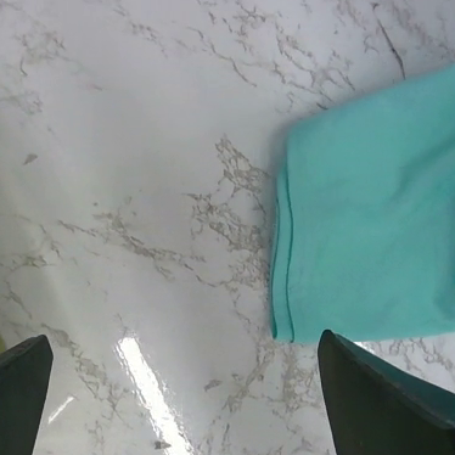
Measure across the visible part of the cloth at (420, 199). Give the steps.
Physical span ~ 19.6 cm
Endpoints: (417, 78), (424, 335)
Span in pixels = sqrt((424 - 417)**2 + (335 - 78)**2) = 257 px
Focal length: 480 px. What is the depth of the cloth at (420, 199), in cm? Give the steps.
Depth = focal length * physical span / span in pixels = 480 * 19.6 / 257 = 36.6 cm
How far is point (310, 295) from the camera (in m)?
0.371
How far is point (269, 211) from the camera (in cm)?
37.6
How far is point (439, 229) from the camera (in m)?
0.368
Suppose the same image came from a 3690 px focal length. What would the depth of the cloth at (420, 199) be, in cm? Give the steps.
Depth = focal length * physical span / span in pixels = 3690 * 19.6 / 257 = 281.4 cm
